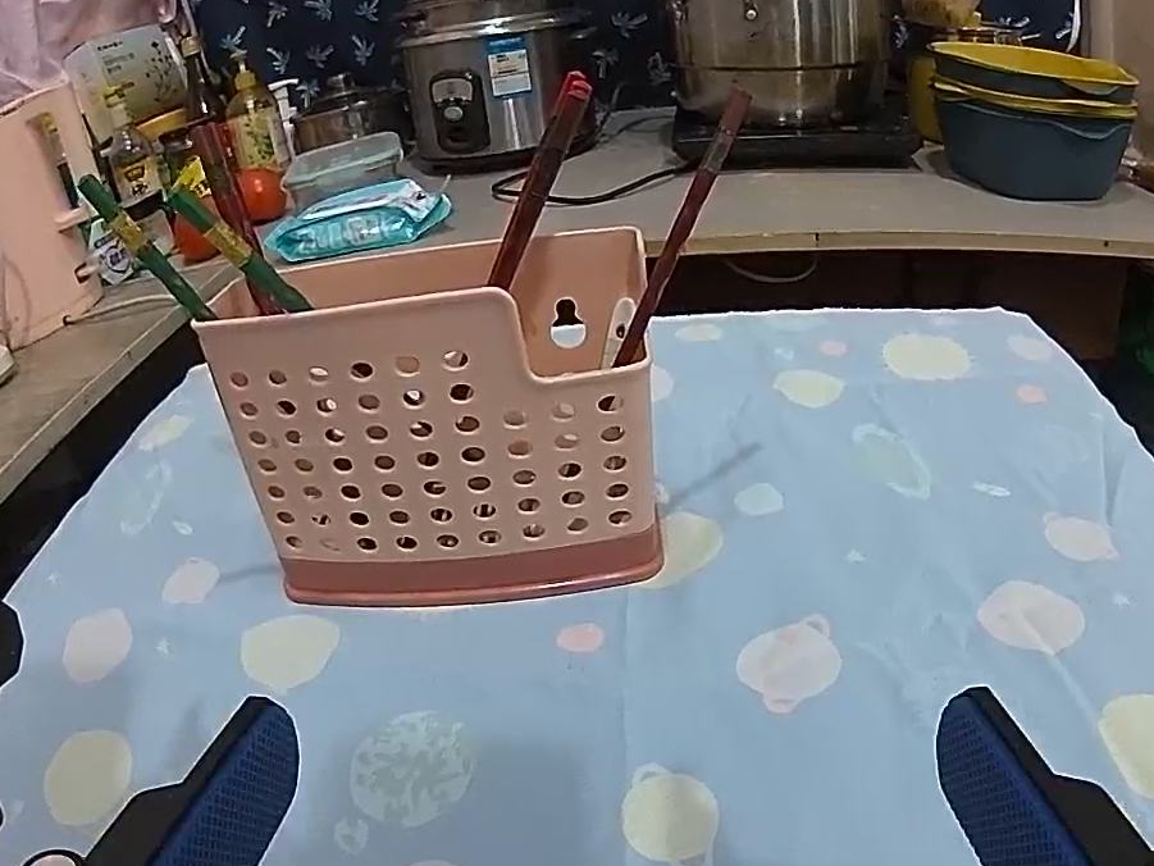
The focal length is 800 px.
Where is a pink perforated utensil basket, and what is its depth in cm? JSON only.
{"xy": [439, 440], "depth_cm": 31.2}
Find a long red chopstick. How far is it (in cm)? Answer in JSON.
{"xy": [682, 232], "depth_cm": 31.8}
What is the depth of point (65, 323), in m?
0.66
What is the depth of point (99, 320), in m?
0.65
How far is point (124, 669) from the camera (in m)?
0.33
